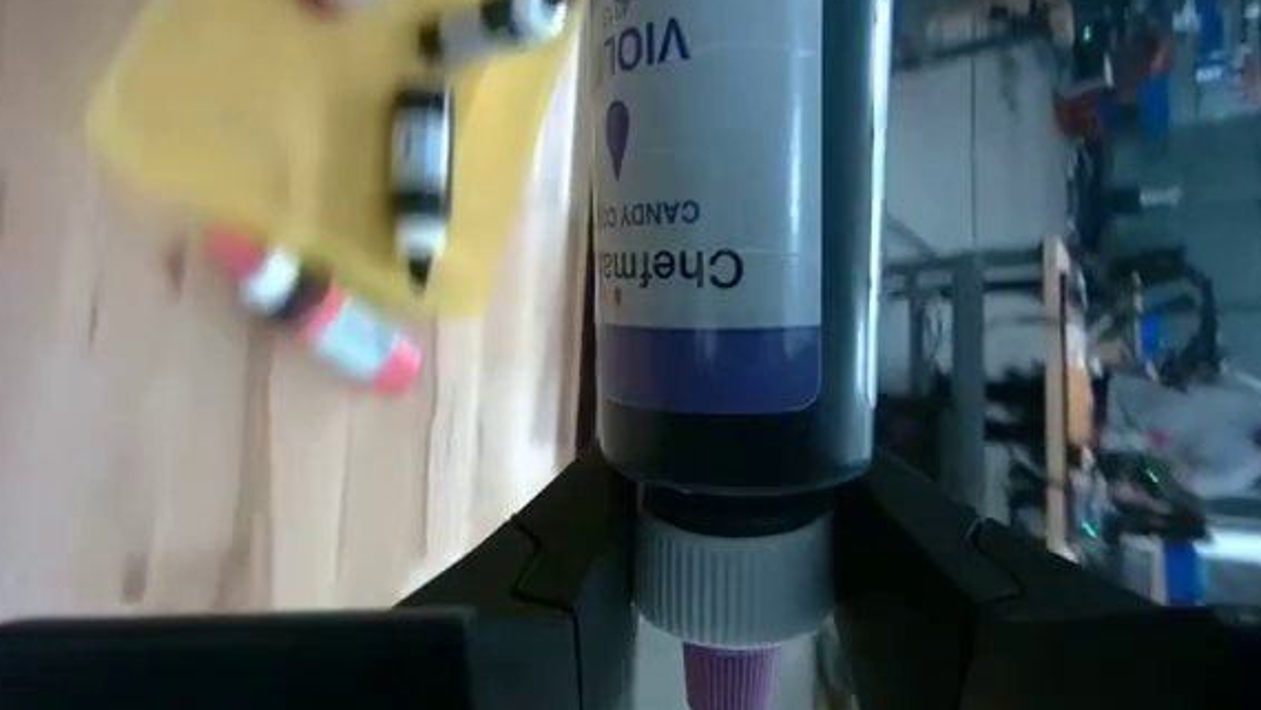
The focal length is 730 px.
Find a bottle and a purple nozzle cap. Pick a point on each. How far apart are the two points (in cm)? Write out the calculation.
Bottle: pixel (293, 295), depth ≈ 34.7 cm
Purple nozzle cap: pixel (726, 673), depth ≈ 8.5 cm
Offset across the image ≈ 19.9 cm
Depth offset = 34.7 - 8.5 = 26.2 cm
Distance = sqrt(offset across the image^2 + depth offset^2) = sqrt(19.9^2 + 26.2^2) = 32.9 cm
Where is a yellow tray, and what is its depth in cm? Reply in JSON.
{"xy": [240, 109], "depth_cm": 35.6}
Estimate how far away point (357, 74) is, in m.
0.407
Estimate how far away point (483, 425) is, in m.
0.474
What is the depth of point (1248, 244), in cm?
412.9
